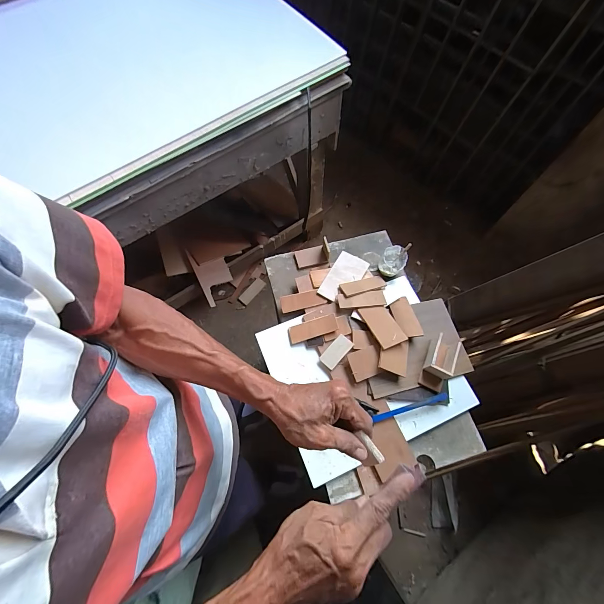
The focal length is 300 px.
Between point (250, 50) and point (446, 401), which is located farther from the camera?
point (250, 50)

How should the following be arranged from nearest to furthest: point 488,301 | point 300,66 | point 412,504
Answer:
1. point 488,301
2. point 300,66
3. point 412,504

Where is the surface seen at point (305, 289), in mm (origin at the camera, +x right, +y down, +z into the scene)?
(9, -31, 732)

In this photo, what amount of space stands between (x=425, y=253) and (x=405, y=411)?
1.11 metres

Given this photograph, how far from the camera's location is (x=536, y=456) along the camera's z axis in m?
1.11

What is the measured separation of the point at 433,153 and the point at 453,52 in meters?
0.37

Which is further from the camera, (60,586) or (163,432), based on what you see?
(163,432)

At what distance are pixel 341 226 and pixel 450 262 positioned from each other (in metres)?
0.61

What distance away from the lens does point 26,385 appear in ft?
0.56

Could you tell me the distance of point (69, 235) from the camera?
25.8cm

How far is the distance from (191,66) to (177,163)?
0.75 m

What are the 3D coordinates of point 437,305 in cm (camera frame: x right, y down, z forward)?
(33.2, 0.7, 72.6)

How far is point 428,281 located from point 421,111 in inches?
31.93

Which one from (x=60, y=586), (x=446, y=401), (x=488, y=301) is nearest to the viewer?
(x=60, y=586)

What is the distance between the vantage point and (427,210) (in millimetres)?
1484

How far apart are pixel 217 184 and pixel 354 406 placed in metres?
0.74

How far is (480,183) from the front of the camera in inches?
53.51

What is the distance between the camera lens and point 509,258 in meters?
1.40

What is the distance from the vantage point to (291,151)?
92.3 cm

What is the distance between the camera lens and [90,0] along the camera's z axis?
93.8 centimetres

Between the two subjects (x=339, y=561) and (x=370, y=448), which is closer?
(x=339, y=561)

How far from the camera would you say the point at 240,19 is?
975 mm

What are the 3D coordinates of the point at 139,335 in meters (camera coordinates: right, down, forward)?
(-0.177, 0.037, 0.323)
